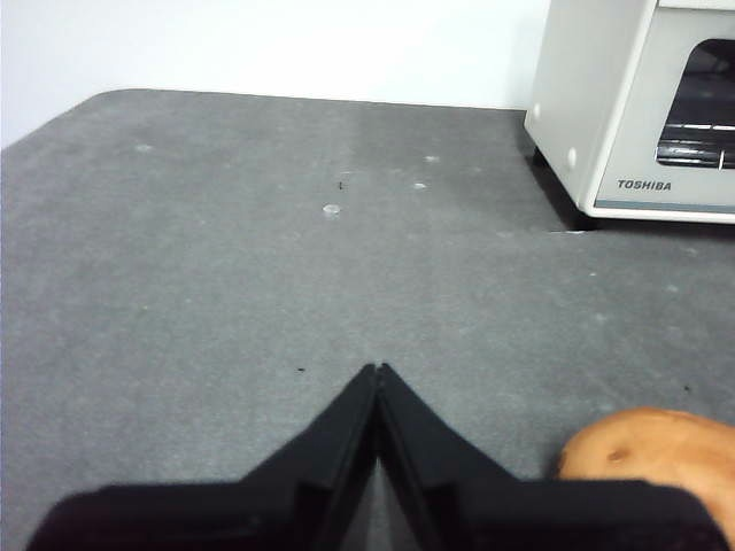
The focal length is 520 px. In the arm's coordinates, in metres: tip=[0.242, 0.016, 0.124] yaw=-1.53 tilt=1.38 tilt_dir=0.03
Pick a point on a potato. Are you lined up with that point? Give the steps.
Potato: pixel (655, 454)
Spot straight below the gripper: below the image
Offset right in the image ≈ 0.107 m
Offset up in the image ≈ 0.042 m
Image right, in the arm's axes = (cos(yaw), sin(yaw)) = (cos(-1.53), sin(-1.53)) = (0.041, -0.999)
Image up, in the arm's axes = (-sin(yaw), cos(yaw)) = (0.999, 0.041)
Move = offset right × image right + offset up × image up = 0.107 × (0.041, -0.999) + 0.042 × (0.999, 0.041) = (0.046, -0.105) m
Target = tip + move = (0.242, 0.016) + (0.046, -0.105) = (0.288, -0.089) m
Length of the move = √(0.046² + (-0.105)²) = 0.115 m
Lined up (within 0.02 m)? 0.115 ≥ 0.02, so no
